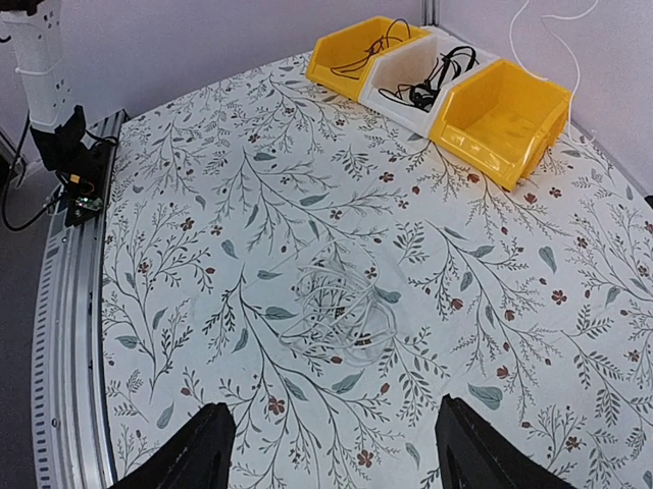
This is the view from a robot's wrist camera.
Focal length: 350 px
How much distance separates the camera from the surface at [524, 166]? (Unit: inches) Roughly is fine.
Around 13in.

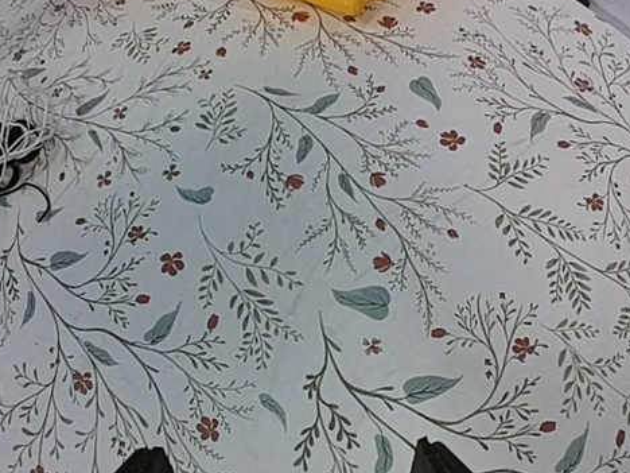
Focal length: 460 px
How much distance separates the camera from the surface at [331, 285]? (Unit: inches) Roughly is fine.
Around 10in.

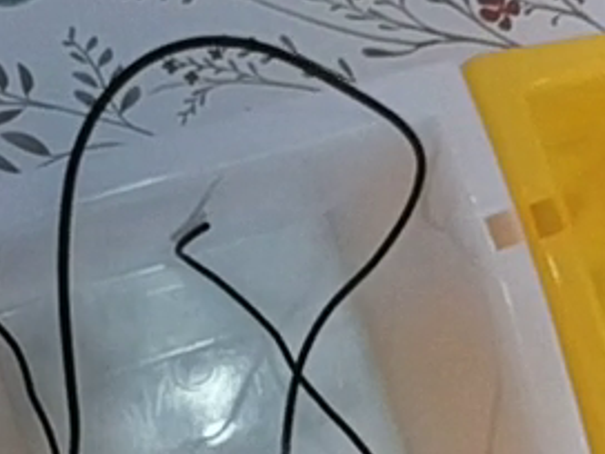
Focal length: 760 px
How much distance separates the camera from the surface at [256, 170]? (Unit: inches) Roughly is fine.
Around 5in.

